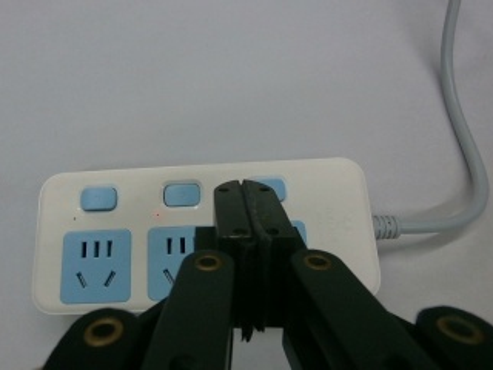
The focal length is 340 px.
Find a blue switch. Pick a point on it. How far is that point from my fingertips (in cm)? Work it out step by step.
Where the fingertips would meet: pixel (242, 207), depth: about 11.4 cm
Blue switch: pixel (181, 195), depth: about 17.3 cm
Forward = object depth - fingertip depth = 17.3 - 11.4 = 5.9 cm
Right of the fingertips: about -2.7 cm
Down from the fingertips: about -0.2 cm
Straight-line distance = sqrt(forward^2 + right^2 + down^2) = sqrt(5.9^2 + (-2.7)^2 + (-0.2)^2) = 6.5 cm
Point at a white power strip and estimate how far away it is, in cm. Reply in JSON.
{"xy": [119, 218], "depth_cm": 17.1}
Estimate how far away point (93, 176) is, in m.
0.18
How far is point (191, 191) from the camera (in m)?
0.17
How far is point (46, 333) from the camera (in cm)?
18.1
